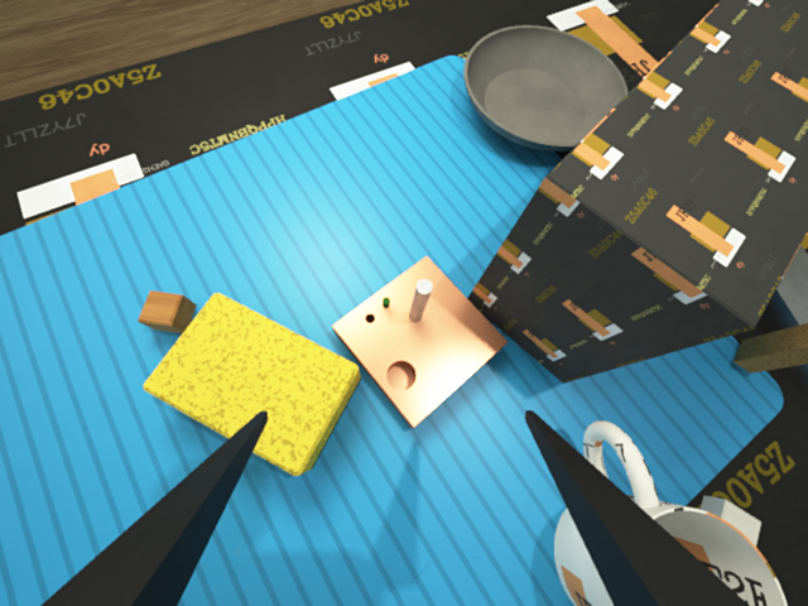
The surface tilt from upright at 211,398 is 90°.
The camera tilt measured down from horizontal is 69°.
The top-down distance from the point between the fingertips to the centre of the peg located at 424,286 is 3 in.
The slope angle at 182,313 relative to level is 89°.
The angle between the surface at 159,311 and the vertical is 90°.
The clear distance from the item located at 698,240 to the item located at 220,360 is 4 in.
